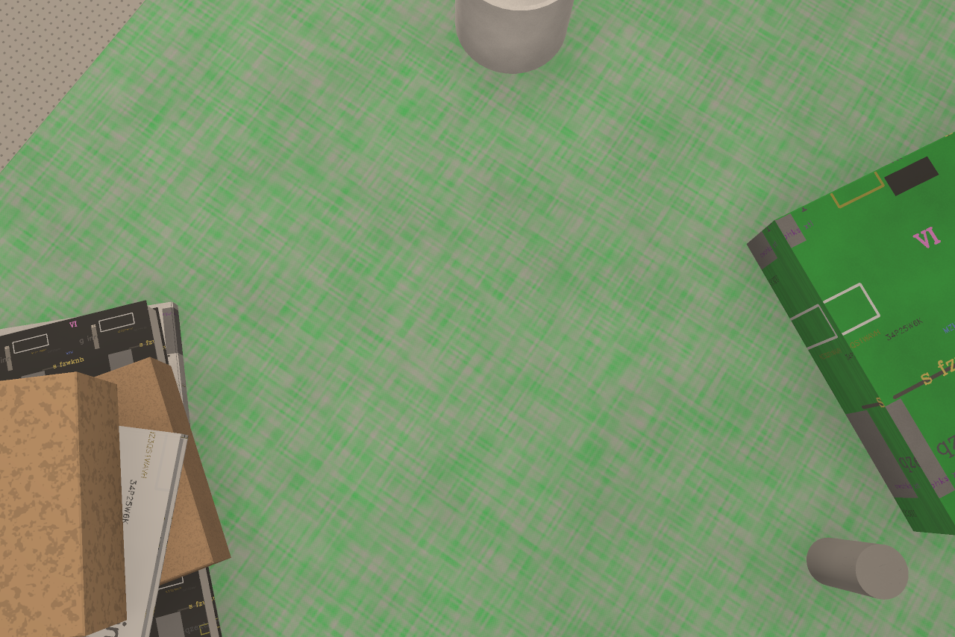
The real-world width of the cylinder at [858, 567] is close to 30 millimeters.
From the lens, the cylinder at [858, 567] is about 466 millimeters away.
